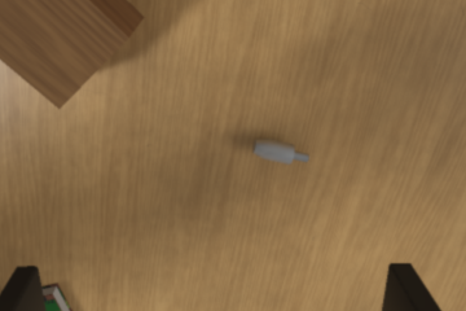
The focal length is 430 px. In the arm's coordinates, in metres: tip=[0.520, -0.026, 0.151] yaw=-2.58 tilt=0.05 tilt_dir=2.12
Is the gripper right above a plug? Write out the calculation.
Plug: pixel (277, 152)
Where the gripper would land: (211, 118)
Offset right in the picture: about 0.038 m
Offset up in the picture: about -0.016 m
Picture right, in the arm's axes = (cos(yaw), sin(yaw)) = (cos(-2.58), sin(-2.58)) = (-0.846, -0.533)
Picture up, in the arm's axes = (-sin(yaw), cos(yaw)) = (0.533, -0.846)
Move = offset right * picture right + offset up * picture up = 0.038 * (-0.846, -0.533) + (-0.016) * (0.533, -0.846) = (-0.041, -0.007) m
Goal = tip + move = (0.520, -0.026) + (-0.041, -0.007) = (0.479, -0.033) m
Distance to move = sqrt((-0.041)^2 + (-0.007)^2) = 0.042 m
Lined up (within 0.02 m)? 0.042 >= 0.02, so no
